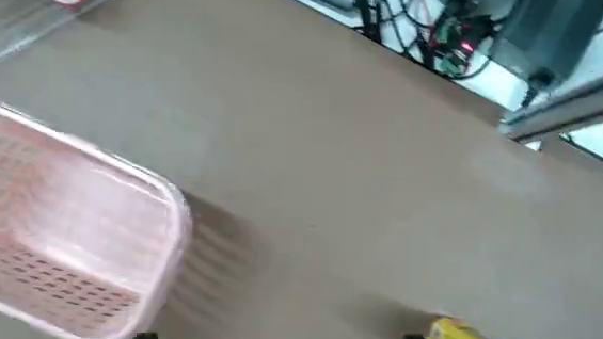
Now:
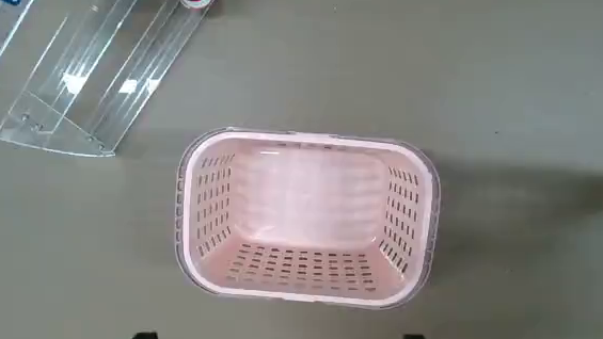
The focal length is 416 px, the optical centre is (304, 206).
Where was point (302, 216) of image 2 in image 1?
[91, 240]
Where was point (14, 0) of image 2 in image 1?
out of view
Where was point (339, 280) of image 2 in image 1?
[69, 309]
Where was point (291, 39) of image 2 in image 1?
[149, 69]
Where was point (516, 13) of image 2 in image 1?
[360, 125]
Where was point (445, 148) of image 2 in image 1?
[258, 224]
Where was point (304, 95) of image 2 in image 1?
[141, 123]
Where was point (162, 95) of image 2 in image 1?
[3, 70]
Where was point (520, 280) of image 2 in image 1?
out of view
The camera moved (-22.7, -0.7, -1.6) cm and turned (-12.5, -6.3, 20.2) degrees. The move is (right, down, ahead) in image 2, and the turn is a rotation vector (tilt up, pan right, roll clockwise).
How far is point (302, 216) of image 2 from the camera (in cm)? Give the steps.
Match in image 1: (91, 240)
Lens distortion: small
Without the rotation = (91, 240) rotated by (12.5, 6.3, -20.2) degrees = (155, 211)
Shift in x = 155 - 302 = -147 px
Pixels from centre = 155 - 304 = -149 px
Depth = (focal length * move right - pixels from centre * move ahead) / shift = (416 * (-22.7) - (-149) * (-1.6)) / (-147) = (-9443.2 - 238.4) / (-147) = -9681.6 / (-147) = 65.9 cm
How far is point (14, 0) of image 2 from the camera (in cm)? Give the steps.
Match in image 1: out of view, so can't triangulate
Depth ~ 40.5 cm
